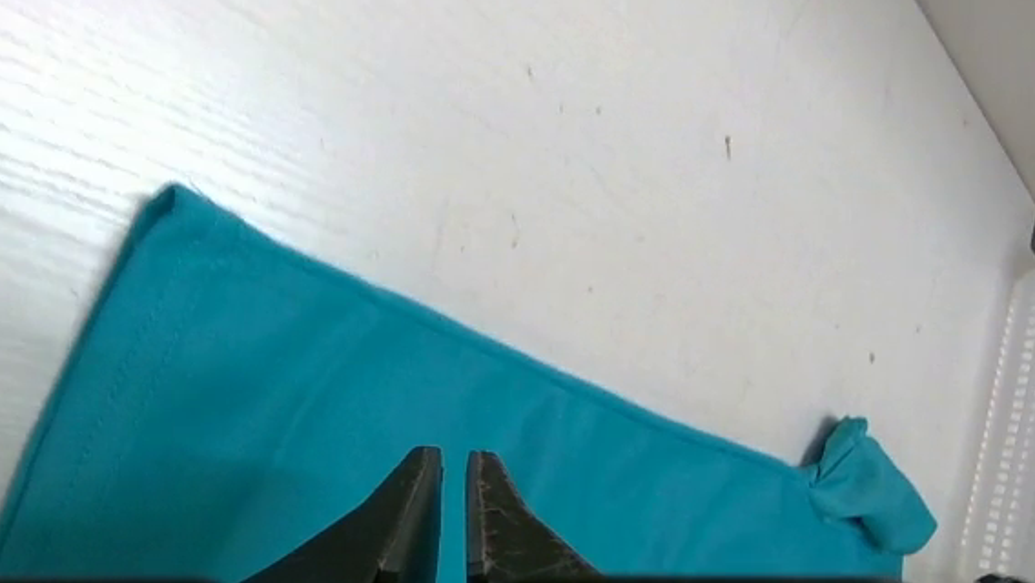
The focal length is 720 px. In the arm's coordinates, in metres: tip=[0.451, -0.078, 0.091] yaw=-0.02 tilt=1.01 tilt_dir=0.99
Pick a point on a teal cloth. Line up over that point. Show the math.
Teal cloth: at (246, 387)
Going straight down, the gripper lands at: (289, 425)
Gap right in the picture ≈ -0.012 m
Gap up in the picture ≈ 0.012 m
Picture right, in the arm's axes = (cos(yaw), sin(yaw)) = (cos(-0.02), sin(-0.02)) = (1.000, -0.020)
Picture up, in the arm's axes = (-sin(yaw), cos(yaw)) = (0.020, 1.000)
Move = gap right × picture right + gap up × picture up = -0.012 × (1.000, -0.020) + 0.012 × (0.020, 1.000) = (-0.012, 0.012) m
New position = tip + move = (0.451, -0.078) + (-0.012, 0.012) = (0.439, -0.066) m
Length of the move = √((-0.012)² + 0.012²) = 0.017 m
Lined up to begin with (within 0.02 m)? 0.017 < 0.02, so yes
